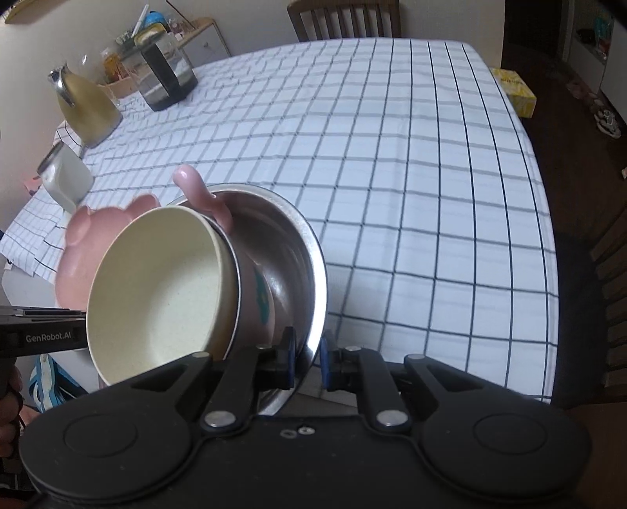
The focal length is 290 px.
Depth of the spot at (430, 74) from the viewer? 38.4 cm
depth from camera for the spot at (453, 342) 21.4 cm
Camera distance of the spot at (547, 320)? 19.1 cm
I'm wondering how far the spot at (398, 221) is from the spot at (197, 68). 75.5 cm
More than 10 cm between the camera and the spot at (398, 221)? yep
